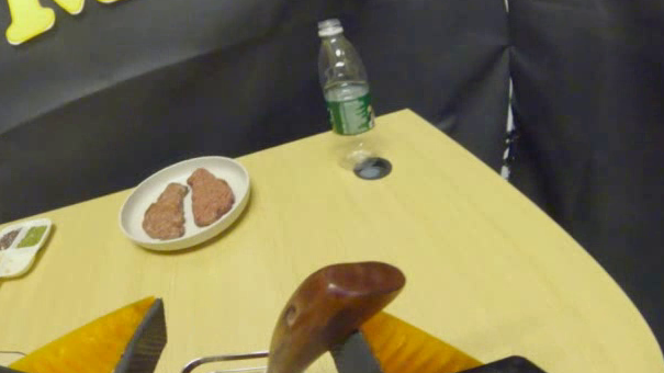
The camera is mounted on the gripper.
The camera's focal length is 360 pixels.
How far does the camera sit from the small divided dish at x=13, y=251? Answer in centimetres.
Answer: roughly 40.7 cm
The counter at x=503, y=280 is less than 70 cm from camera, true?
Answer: yep
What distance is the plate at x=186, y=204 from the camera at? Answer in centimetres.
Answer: roughly 48.4 cm
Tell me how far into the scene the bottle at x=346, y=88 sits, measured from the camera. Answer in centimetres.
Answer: roughly 41.3 cm
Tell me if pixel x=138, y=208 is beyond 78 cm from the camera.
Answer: nope
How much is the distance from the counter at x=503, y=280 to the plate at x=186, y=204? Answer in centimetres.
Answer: roughly 42.5 cm
